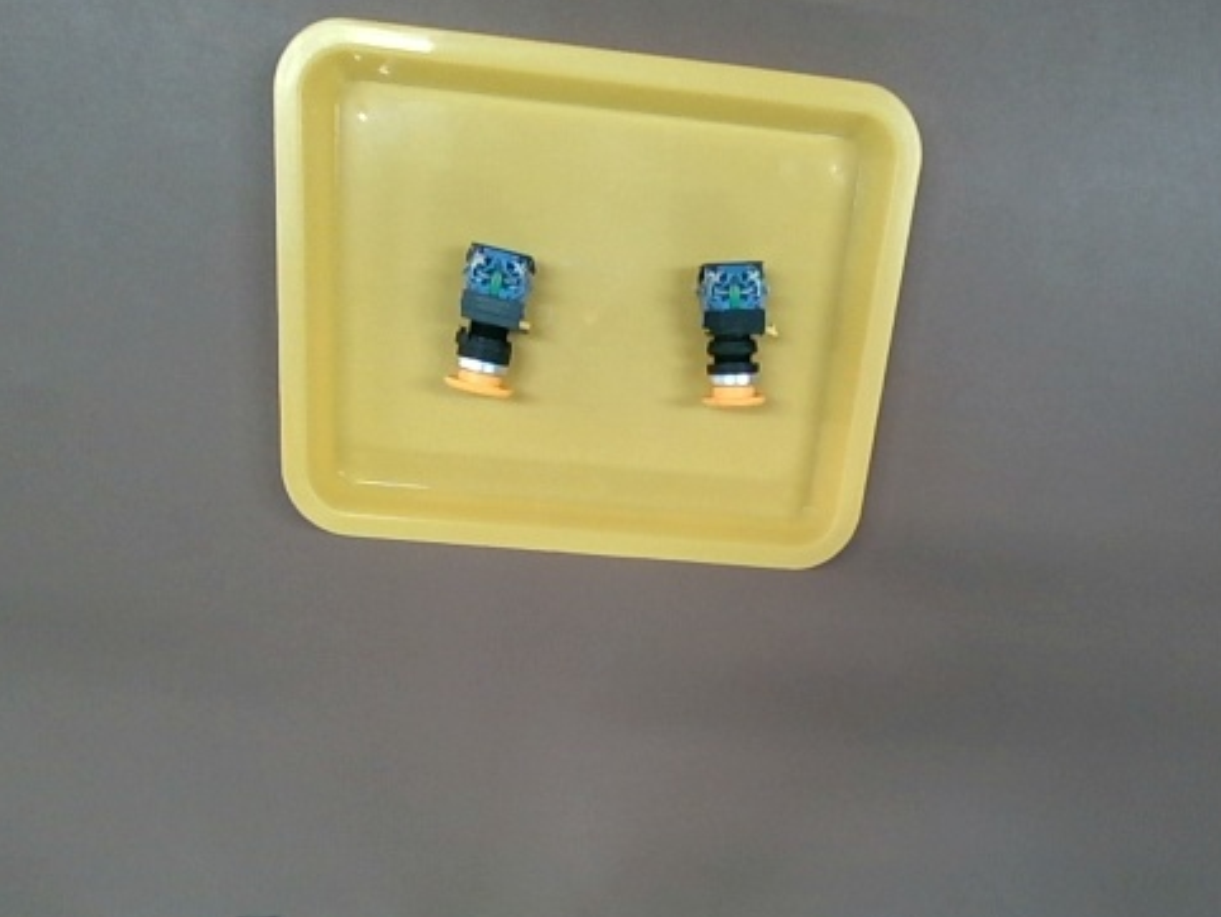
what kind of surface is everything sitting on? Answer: it's a plain greyish-brown surface.
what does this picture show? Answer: a yellow tray holding two push-button switches with orange caps and blue and black bodies, seen from above.
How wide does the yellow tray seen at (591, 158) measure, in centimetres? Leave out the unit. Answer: 33.2
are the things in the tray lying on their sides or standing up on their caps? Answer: they're lying on their sides.
